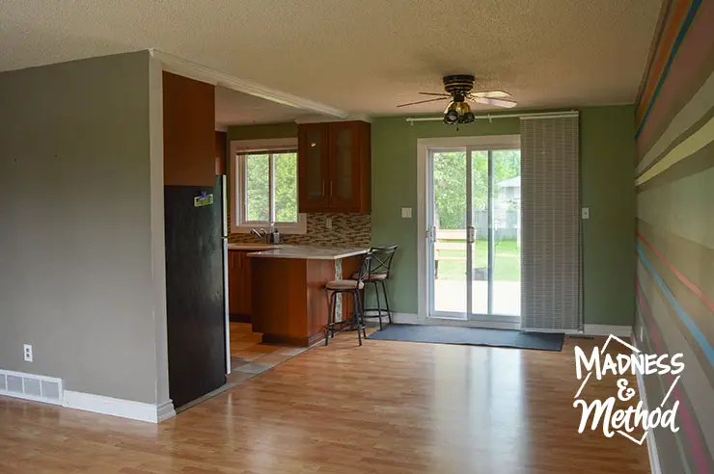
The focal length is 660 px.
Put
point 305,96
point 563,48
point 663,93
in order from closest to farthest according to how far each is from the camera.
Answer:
point 663,93 → point 563,48 → point 305,96

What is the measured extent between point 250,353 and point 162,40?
3.15 meters

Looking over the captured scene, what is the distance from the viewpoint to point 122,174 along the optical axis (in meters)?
4.25

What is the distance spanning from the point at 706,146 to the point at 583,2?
70.2 inches

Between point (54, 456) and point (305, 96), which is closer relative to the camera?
point (54, 456)

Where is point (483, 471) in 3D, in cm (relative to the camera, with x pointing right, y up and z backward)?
(65, -120, -336)

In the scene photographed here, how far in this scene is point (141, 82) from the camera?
4.12m

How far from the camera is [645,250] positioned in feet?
14.6

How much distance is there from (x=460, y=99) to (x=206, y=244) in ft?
7.22

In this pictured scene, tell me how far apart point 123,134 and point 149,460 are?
6.64 feet

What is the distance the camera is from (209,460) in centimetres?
357

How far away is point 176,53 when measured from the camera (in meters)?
4.14

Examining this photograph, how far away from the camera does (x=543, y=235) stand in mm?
6785

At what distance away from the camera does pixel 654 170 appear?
3609 mm

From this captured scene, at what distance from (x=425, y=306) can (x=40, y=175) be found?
4.26m

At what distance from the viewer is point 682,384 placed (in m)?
2.16

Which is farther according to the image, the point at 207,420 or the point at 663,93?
the point at 207,420

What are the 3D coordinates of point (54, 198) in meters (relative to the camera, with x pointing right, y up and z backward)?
(-2.09, 0.26, -4.54)

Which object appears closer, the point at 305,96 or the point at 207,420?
the point at 207,420

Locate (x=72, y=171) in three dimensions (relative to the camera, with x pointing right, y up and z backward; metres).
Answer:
(-1.93, 0.45, -4.46)

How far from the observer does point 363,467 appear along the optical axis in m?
3.44

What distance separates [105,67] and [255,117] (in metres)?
3.32

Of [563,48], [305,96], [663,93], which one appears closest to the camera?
[663,93]
